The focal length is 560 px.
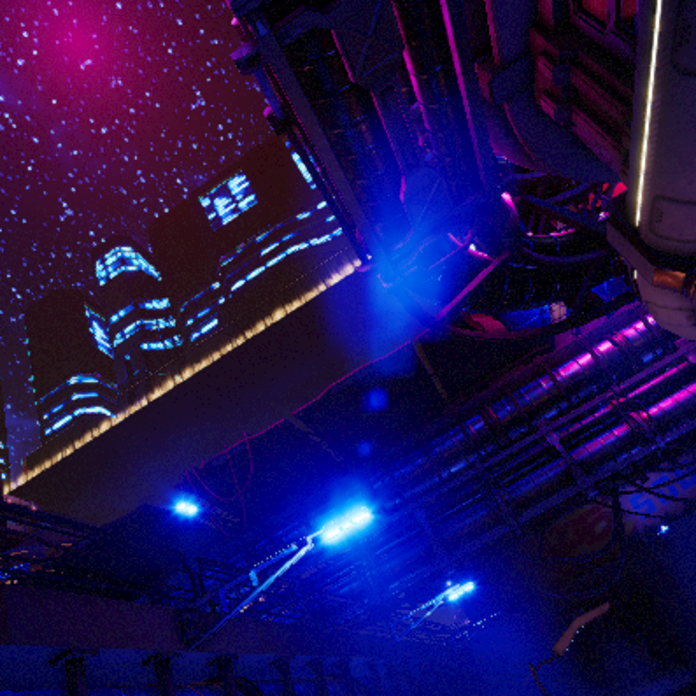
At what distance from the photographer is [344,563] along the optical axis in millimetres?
19248

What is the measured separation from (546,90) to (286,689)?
1084 centimetres

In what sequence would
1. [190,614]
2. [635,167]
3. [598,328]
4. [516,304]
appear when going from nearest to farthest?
[635,167], [190,614], [516,304], [598,328]

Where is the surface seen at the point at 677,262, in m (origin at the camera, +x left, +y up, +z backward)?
(-3.52, 0.87, -6.03)

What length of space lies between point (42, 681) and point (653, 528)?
2872cm

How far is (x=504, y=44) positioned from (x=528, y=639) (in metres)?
26.4

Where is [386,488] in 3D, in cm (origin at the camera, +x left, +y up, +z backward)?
(-139, -504, -1924)

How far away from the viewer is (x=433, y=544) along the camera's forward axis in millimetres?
17389

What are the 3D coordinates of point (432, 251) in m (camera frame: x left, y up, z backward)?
(-1.61, 1.72, -10.87)

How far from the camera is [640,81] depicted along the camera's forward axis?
201 inches

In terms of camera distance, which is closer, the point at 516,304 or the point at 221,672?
the point at 221,672

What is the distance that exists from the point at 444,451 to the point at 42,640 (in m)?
14.9

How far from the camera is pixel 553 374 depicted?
18837 millimetres

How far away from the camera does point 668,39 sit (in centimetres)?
448

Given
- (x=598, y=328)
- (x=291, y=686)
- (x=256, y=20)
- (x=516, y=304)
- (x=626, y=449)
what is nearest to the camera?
(x=256, y=20)

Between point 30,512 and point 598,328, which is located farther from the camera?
point 598,328

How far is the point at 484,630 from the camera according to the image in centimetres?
2539

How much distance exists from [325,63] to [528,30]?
289cm

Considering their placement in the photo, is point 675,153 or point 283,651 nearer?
point 675,153

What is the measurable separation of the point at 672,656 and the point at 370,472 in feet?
55.8

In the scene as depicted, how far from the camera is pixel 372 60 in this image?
7.48 m

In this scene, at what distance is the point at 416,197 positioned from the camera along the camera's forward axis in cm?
925

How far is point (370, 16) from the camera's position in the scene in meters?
7.11
